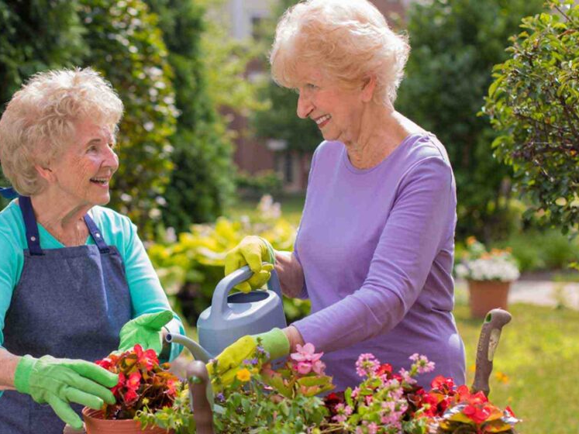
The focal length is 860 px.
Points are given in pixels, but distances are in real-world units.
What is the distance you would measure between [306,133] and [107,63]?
1900 cm

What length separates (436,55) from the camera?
10.8 meters

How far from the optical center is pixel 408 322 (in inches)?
86.3

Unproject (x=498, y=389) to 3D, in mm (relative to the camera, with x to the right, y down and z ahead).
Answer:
(1337, 1107, 5578)

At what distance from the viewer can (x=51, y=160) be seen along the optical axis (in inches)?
84.0

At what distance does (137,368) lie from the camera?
5.48 ft

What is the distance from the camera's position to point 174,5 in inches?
355

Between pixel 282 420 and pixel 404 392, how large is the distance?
0.95ft

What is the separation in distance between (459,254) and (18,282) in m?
8.31

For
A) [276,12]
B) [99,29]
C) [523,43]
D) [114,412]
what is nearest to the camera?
[114,412]

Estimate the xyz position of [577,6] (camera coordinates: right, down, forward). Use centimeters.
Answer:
(82, -60, 247)

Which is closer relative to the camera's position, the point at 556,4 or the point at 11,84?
the point at 556,4

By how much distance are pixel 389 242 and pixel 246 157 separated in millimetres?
30212

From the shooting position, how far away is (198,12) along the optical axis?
29.7 ft

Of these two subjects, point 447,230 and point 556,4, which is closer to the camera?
point 447,230

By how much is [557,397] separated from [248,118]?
78.7ft

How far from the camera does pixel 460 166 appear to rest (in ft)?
36.0

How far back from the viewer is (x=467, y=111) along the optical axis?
10470 mm

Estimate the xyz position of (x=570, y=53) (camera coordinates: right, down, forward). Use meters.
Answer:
(0.77, -0.45, 2.40)

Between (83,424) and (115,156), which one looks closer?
(83,424)

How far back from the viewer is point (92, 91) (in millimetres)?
2144

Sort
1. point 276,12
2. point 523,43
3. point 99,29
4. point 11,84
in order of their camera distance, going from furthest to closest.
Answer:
point 276,12
point 99,29
point 11,84
point 523,43

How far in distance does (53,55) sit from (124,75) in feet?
5.17
